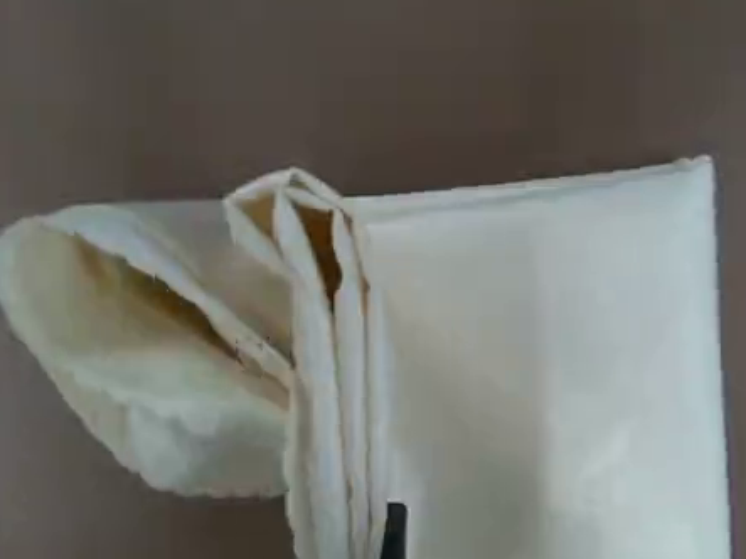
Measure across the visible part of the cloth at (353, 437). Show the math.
Real span ≈ 25.2 cm
Opposite edges: (106, 445), (722, 427)
Span in pixels = √((722 - 106)² + (445 - 427)²) = 616 px
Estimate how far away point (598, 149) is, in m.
0.28
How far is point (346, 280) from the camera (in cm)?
14.6
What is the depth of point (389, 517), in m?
0.14
